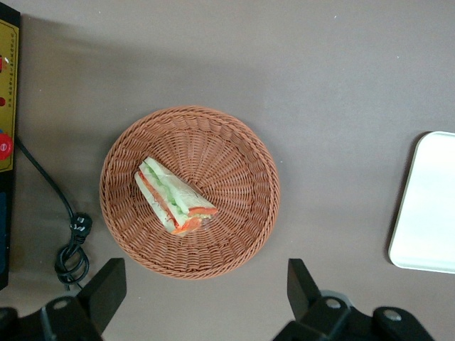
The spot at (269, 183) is 53 millimetres above the table.
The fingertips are 339 millimetres off the table.
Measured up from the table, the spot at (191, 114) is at 55 millimetres.
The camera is 490 millimetres above the table.
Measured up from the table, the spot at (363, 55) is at 0 millimetres.
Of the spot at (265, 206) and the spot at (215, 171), the spot at (265, 206) is higher.
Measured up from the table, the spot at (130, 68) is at 0 millimetres.
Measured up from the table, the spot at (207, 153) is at 17 millimetres.
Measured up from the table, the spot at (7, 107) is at 33 millimetres.
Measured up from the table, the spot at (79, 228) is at 32 millimetres.
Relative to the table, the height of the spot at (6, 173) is 33 millimetres.
